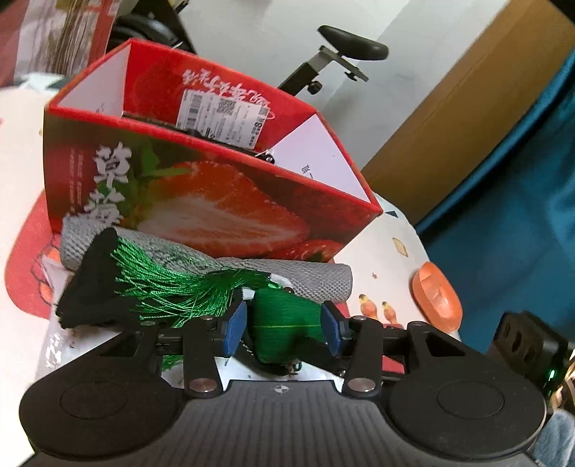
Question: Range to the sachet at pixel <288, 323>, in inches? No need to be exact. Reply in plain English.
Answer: Measured from the camera, the sachet at pixel <288, 323> is 7 inches away.

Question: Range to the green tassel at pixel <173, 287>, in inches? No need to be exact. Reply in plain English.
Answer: Measured from the camera, the green tassel at pixel <173, 287> is 7 inches away.

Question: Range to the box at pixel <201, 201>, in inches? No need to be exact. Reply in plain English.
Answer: Measured from the camera, the box at pixel <201, 201> is 8 inches away.

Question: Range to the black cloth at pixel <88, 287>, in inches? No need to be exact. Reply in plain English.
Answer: Measured from the camera, the black cloth at pixel <88, 287> is 5 inches away.

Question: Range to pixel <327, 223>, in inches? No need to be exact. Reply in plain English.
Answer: Measured from the camera, pixel <327, 223> is 10 inches away.

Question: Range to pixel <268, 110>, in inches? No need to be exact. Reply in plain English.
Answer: Measured from the camera, pixel <268, 110> is 14 inches away.

